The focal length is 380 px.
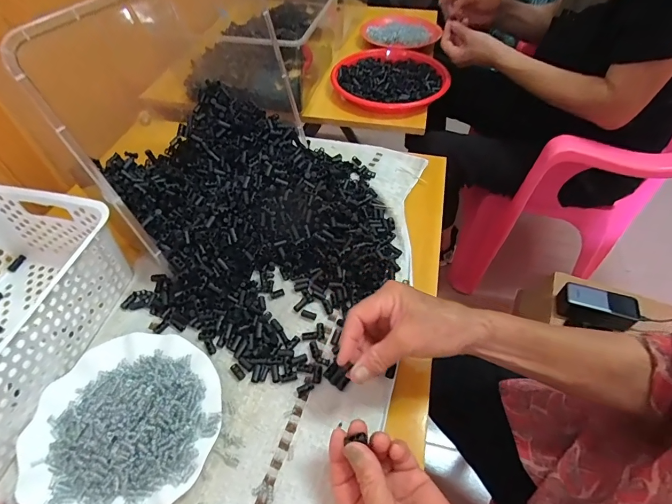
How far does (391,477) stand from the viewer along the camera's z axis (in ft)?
1.094

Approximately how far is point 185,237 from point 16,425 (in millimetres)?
243

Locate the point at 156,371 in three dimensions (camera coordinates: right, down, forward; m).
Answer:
(-0.186, 0.124, 0.393)

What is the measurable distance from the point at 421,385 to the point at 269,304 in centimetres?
20.4

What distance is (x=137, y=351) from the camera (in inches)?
16.58

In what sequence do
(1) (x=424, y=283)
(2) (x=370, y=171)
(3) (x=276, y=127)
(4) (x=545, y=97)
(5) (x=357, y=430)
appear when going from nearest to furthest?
(5) (x=357, y=430) → (3) (x=276, y=127) → (2) (x=370, y=171) → (4) (x=545, y=97) → (1) (x=424, y=283)

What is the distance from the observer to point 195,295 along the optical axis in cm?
45.7

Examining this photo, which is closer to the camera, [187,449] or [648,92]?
[187,449]

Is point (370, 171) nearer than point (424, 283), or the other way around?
point (370, 171)

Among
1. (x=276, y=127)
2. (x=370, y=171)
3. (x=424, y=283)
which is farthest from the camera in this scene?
(x=424, y=283)

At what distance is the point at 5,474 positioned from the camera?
356mm

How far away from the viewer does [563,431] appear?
1.431 ft

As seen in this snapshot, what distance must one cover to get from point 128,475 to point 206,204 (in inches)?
12.31

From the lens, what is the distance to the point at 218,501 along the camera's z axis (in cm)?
35.0

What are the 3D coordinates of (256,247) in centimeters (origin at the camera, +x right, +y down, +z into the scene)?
(-10.5, -0.6, 49.8)

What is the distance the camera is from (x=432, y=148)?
29.79 inches

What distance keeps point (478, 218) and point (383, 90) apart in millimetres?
383

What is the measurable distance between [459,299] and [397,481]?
812 millimetres

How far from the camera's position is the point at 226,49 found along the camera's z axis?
0.804 m

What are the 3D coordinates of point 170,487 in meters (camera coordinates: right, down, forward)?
(-0.149, 0.212, 0.340)

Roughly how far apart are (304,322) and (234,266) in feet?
0.376

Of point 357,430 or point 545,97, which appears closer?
point 357,430

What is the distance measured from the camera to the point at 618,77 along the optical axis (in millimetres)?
619
